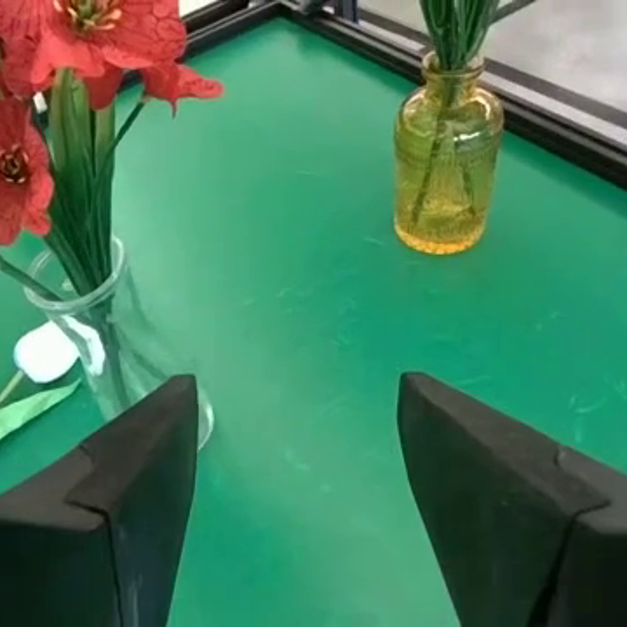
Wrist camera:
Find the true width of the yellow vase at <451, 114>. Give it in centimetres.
6.0 centimetres

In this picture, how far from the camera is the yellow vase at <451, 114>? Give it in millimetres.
333 millimetres

